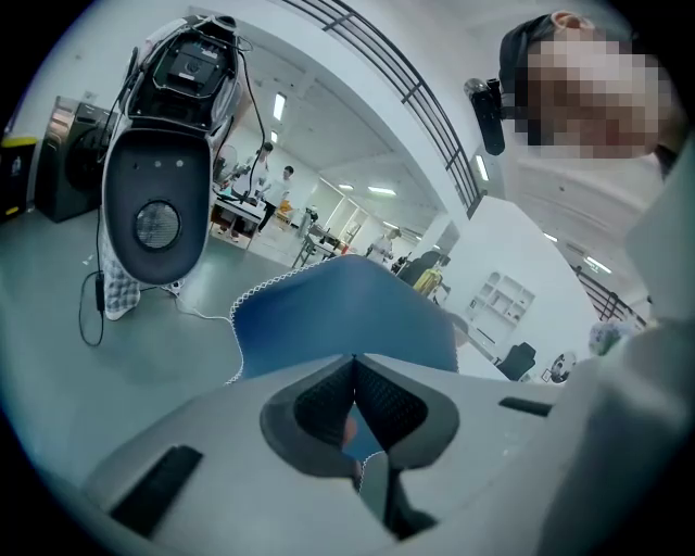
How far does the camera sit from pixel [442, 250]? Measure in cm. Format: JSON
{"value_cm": 523.8}
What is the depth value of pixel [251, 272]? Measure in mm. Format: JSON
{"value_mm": 1523}
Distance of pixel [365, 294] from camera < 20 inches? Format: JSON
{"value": true}
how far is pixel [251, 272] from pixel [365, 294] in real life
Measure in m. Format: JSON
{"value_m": 1.617}
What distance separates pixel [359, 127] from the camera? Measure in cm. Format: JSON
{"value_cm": 230.5}
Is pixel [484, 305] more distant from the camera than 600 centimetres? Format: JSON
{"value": false}
